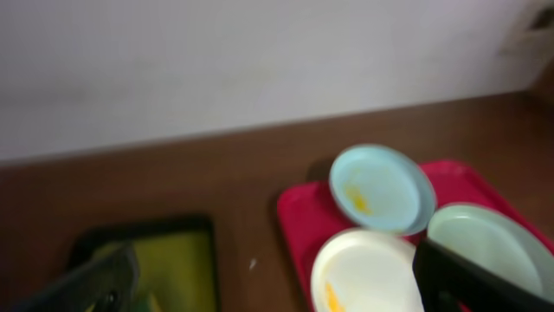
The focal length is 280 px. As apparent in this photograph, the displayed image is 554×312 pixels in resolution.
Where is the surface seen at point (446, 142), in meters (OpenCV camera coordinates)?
(0.418, -0.035, 0.692)

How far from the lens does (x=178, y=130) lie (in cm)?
58.9

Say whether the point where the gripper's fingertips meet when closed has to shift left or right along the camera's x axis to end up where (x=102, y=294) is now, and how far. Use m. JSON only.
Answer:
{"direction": "left", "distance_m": 0.048}

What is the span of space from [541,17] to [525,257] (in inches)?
26.59

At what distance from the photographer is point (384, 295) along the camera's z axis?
1.297 feet

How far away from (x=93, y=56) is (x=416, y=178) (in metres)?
0.616

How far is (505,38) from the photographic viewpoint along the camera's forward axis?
0.745 metres

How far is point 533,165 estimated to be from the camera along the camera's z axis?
0.641 metres

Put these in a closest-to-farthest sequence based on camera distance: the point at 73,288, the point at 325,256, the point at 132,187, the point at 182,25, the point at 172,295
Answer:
the point at 73,288, the point at 172,295, the point at 325,256, the point at 182,25, the point at 132,187

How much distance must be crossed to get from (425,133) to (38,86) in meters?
0.811

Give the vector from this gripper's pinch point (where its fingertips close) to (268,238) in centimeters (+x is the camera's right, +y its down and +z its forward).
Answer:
(-1.4, 10.1, 36.6)

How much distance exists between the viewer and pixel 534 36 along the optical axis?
30.61 inches

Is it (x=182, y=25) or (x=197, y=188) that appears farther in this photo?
(x=197, y=188)

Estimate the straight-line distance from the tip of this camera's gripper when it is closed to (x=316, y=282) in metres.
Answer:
0.341

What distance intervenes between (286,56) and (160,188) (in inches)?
13.94

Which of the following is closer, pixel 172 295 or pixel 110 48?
pixel 172 295

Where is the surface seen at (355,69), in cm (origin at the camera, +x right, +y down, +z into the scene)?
(17.8, -19.8, 64.1)

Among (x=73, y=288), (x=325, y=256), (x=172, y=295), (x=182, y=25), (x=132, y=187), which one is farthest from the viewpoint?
(x=132, y=187)

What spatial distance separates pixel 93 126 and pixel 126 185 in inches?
4.92

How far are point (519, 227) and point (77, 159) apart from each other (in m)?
0.839

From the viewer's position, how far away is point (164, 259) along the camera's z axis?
42.0 centimetres

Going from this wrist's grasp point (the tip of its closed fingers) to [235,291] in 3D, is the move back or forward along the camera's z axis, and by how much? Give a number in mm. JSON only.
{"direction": "forward", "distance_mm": 297}

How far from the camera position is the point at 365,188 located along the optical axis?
1.777 ft

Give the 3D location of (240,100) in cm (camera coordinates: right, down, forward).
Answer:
(-7.8, -11.6, 58.8)

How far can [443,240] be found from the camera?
467mm

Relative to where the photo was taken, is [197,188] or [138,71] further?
[197,188]

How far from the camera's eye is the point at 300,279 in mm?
410
